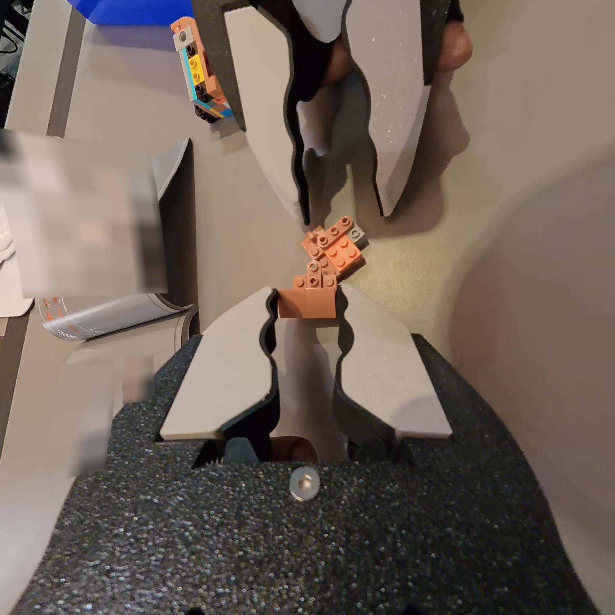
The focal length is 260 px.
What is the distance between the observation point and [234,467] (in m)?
0.052

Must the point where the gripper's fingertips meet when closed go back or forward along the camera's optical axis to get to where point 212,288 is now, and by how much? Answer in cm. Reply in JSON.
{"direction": "forward", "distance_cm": 4.9}

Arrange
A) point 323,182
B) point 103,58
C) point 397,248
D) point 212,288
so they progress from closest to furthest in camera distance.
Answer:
1. point 397,248
2. point 323,182
3. point 212,288
4. point 103,58

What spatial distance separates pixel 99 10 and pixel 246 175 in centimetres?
32.7

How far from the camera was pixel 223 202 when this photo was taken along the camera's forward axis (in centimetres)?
20.3

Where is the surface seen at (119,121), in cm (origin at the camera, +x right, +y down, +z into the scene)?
(-20.5, -20.2, 28.1)

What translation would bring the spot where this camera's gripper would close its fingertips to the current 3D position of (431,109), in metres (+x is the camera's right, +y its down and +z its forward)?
(0.073, -0.106, 0.006)

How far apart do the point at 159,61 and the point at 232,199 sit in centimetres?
20.9

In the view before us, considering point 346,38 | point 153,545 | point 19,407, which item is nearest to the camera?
point 153,545

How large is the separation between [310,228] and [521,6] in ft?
0.529

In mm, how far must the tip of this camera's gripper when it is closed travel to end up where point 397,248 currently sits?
57

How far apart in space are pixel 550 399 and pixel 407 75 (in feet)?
0.483

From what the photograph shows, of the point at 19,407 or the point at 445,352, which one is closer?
the point at 445,352

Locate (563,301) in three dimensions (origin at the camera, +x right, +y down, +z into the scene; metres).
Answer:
(0.113, -0.003, 0.114)

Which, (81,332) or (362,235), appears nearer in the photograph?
(362,235)

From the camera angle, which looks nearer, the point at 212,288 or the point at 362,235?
the point at 362,235

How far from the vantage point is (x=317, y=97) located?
18.3 centimetres

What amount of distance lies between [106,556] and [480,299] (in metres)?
0.151

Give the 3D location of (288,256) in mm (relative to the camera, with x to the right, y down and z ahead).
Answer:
(-13, -34, 172)

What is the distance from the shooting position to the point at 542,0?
0.446 feet

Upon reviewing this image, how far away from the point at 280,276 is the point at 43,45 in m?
0.593

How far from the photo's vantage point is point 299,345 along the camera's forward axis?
0.523ft

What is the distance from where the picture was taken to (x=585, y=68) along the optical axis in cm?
12.4

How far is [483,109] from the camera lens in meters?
0.139

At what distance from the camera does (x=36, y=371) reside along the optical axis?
0.266 metres

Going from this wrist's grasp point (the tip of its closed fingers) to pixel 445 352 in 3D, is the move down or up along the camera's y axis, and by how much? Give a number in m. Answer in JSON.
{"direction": "down", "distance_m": 0.032}

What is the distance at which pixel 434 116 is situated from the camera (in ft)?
0.488
